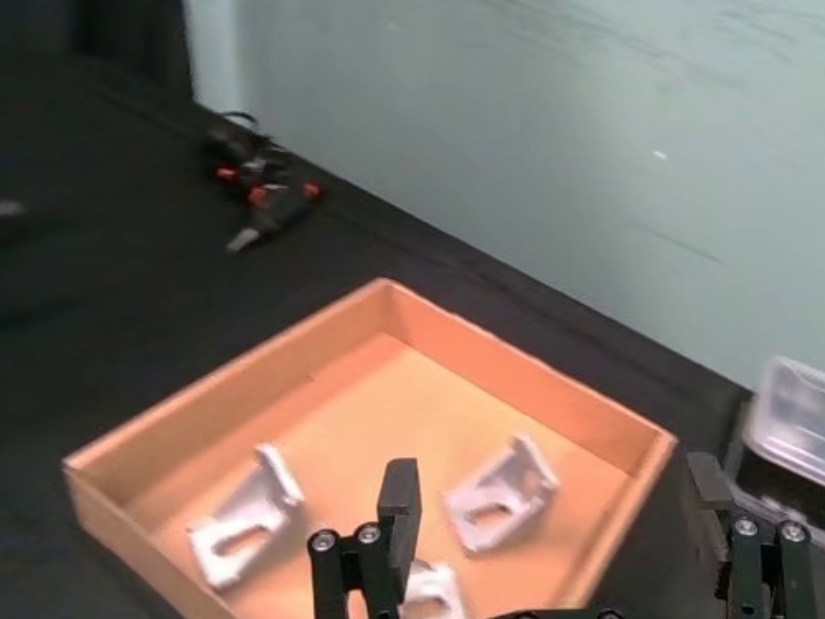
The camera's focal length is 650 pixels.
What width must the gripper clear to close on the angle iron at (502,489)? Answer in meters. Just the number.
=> 0.037
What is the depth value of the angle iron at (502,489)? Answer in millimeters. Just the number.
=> 327
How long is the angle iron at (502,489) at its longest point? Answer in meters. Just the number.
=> 0.055
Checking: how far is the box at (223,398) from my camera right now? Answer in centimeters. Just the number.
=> 32.3
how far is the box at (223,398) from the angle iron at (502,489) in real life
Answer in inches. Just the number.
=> 5.8
